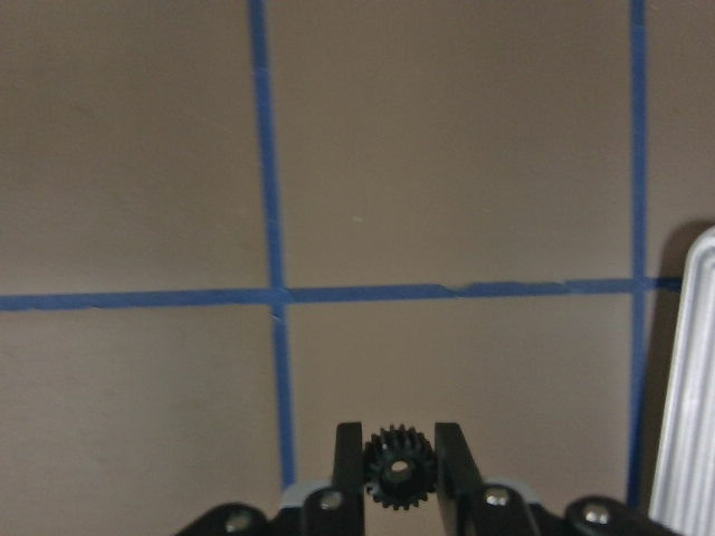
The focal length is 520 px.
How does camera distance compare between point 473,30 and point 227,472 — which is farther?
point 227,472

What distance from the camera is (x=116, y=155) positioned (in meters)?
0.316

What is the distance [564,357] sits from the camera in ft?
1.150

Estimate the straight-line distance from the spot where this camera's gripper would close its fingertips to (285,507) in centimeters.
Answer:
5.7

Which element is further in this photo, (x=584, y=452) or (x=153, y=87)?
(x=584, y=452)

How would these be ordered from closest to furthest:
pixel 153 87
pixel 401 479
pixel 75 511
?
pixel 401 479 < pixel 153 87 < pixel 75 511

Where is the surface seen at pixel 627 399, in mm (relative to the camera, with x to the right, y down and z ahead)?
(184, 90, 357)

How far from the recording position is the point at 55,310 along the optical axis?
0.325 meters

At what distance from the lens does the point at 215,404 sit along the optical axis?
1.112 feet

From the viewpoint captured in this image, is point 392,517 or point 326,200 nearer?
point 326,200

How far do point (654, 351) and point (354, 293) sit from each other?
0.686 ft

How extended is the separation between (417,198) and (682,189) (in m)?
0.177

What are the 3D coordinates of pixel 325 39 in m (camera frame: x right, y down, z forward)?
(-0.021, -0.139, 0.316)

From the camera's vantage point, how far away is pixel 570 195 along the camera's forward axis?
0.338 m

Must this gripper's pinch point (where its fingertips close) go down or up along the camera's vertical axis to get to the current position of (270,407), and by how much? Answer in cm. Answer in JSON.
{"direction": "down", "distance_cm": 3.4}

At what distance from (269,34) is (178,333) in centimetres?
19.4

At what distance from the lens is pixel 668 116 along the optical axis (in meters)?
0.335

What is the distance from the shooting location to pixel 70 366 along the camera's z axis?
1.083 ft

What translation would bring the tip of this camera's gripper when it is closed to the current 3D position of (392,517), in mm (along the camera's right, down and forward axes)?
(11, 115, 198)

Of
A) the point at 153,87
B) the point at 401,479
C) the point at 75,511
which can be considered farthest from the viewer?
the point at 75,511

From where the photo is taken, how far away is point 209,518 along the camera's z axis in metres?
0.106

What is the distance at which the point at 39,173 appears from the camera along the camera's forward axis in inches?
12.38

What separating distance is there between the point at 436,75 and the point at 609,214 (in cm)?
14.5

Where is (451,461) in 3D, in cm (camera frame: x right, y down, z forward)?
(2.3, 4.8, 12.9)

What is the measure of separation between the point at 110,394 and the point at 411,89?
0.273 m

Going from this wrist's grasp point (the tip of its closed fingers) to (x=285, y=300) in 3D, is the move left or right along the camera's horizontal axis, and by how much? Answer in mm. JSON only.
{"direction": "left", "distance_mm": 59}

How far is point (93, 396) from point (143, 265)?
92 mm
